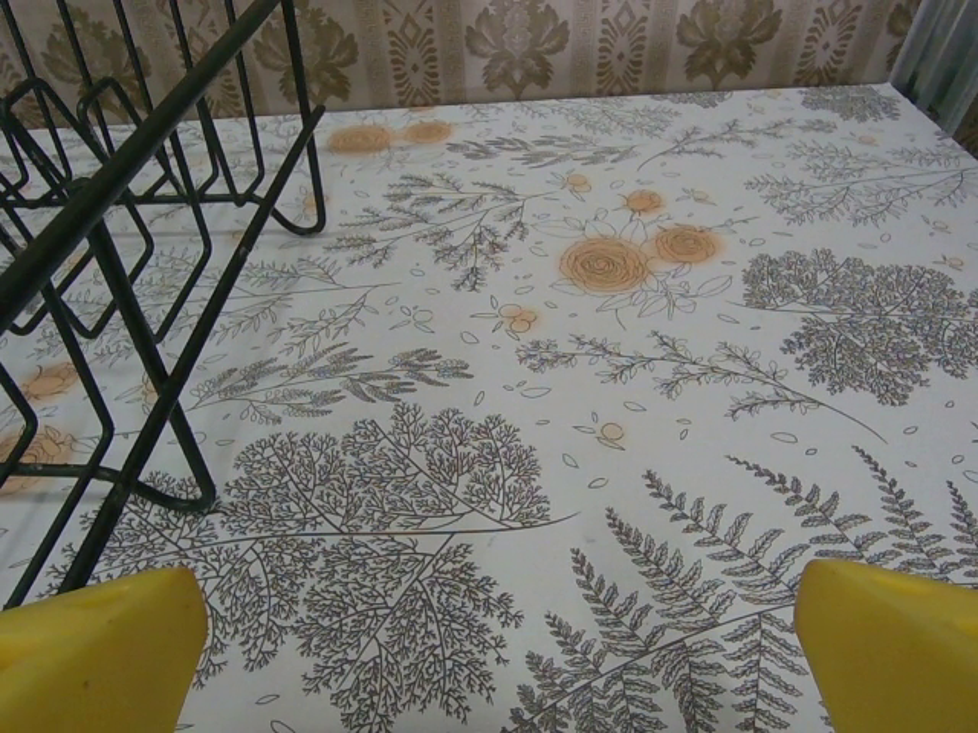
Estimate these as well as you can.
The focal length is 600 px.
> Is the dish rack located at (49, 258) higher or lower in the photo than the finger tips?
higher
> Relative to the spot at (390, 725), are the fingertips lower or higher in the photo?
higher
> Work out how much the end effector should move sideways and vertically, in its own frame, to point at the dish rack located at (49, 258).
8 cm left; 5 cm up
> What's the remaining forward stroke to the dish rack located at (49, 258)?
3 cm
